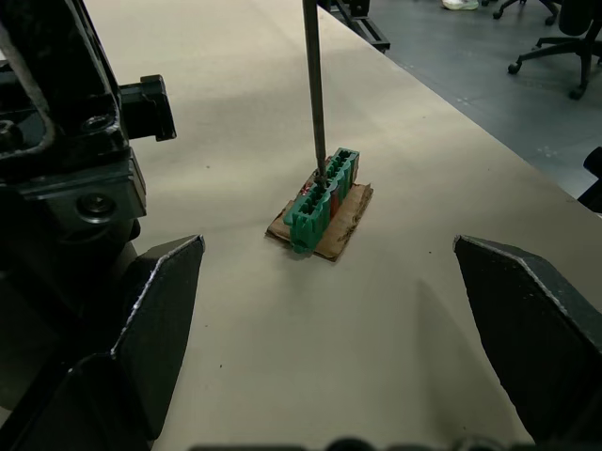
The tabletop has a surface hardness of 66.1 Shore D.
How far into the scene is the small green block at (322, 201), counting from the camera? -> about 12.0 cm
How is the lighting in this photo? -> The lighting is rather dim, leaving the black parts at the sides very dark.
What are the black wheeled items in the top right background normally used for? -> Sitting on at a desk
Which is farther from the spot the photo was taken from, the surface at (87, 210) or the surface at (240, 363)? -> the surface at (240, 363)
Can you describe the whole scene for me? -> A pale tabletop fills most of the view, with green connector-like parts resting on a small piece of brown cardboard near the middle. A thin metal rod comes down from above onto the green parts, and dark gripper fingers show at the left and right edges. Grey floor and the bases of office chairs are visible in the background.
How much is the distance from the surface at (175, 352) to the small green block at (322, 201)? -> about 6.4 cm
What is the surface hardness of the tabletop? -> The tabletop's surface hardness is 66.1 Shore D.
